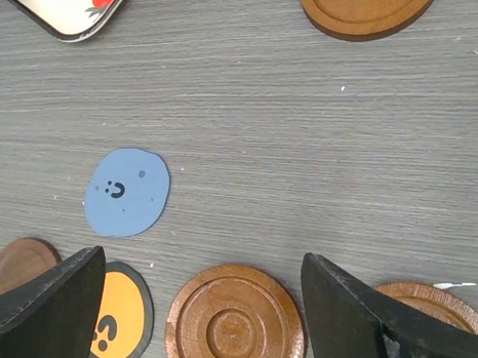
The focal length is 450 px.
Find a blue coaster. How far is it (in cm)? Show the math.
Position in the image: (127, 189)
Endpoints: (116, 236), (138, 149)
Apparent size = sqrt((138 - 116)**2 + (236 - 149)**2) = 90 px
True size ~ 8.0 cm
Distance from the camera = focal length * true size / apparent size = 450 * 8.0 / 90 = 40.0 cm
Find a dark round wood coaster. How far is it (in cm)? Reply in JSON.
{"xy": [28, 255], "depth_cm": 42.2}
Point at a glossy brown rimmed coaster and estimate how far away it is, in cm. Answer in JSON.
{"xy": [233, 326], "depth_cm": 33.8}
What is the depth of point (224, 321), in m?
0.341
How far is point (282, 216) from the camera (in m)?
0.344
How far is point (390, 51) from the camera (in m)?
0.336
